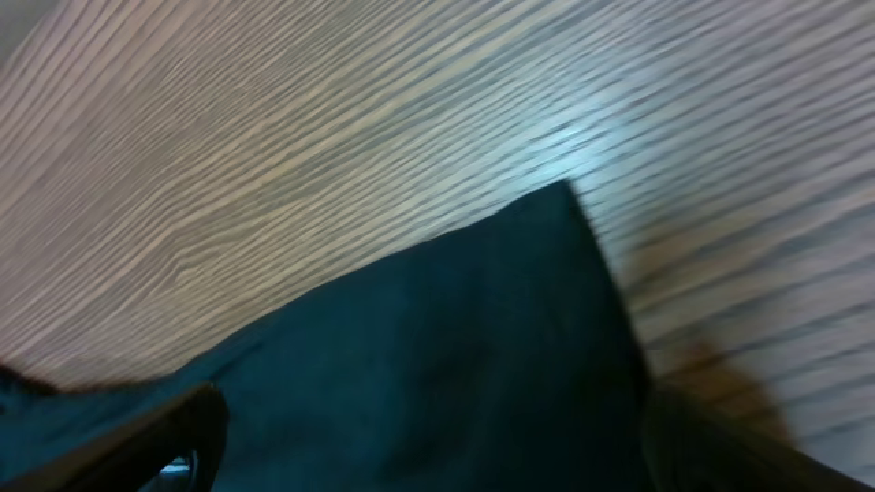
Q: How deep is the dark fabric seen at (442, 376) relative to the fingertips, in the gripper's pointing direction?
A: about 0.063 m
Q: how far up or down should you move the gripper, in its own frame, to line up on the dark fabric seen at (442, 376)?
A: 0.047 m down
